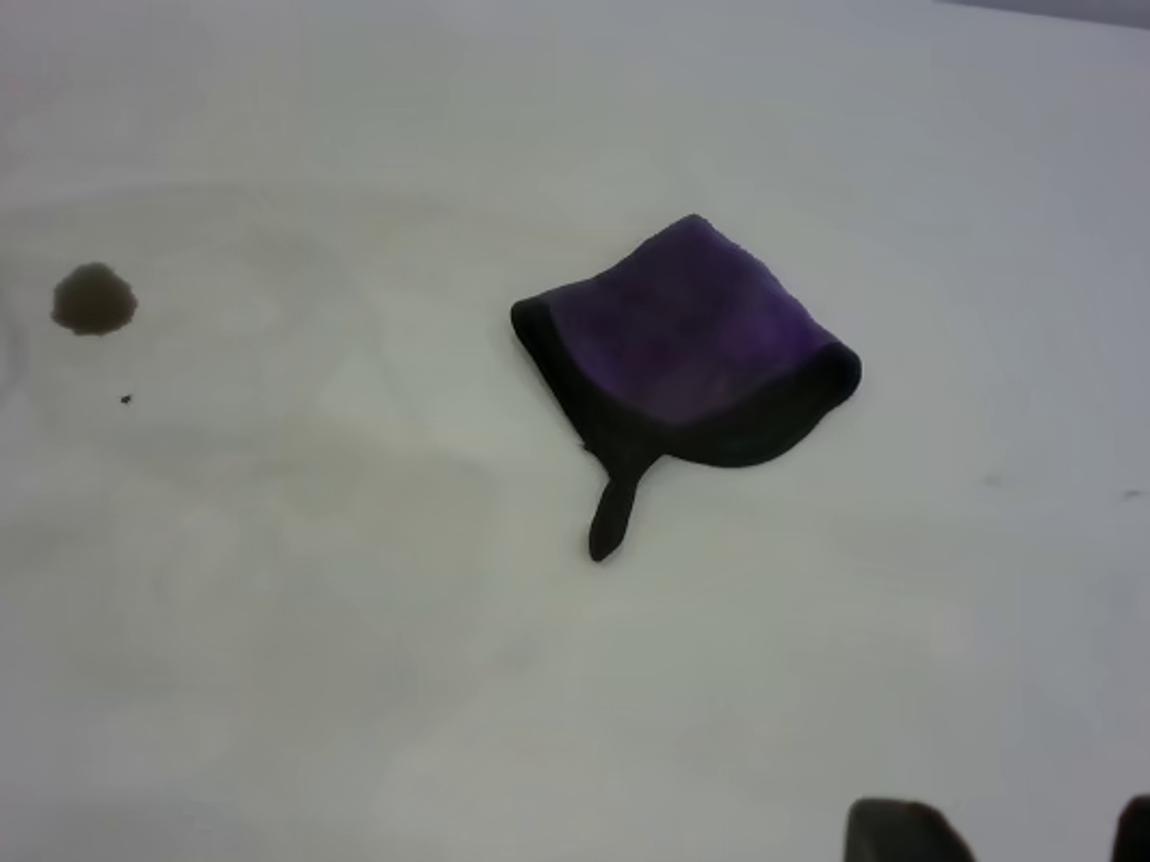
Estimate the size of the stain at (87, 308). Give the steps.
Real span ~ 3.3 cm
Opposite edges: (68, 328), (119, 278)
Apparent span = sqrt((119 - 68)**2 + (328 - 278)**2) = 71 px
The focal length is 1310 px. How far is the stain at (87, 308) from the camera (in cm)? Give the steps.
Distance from the camera = focal length * real span / apparent span = 1310 * 3.3 / 71 = 60.9 cm
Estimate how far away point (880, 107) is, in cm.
67.9
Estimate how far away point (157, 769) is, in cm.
48.3
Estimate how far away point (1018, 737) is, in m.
0.503
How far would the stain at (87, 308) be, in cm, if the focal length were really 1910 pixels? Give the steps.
Distance from the camera = focal length * real span / apparent span = 1910 * 3.3 / 71 = 88.8 cm
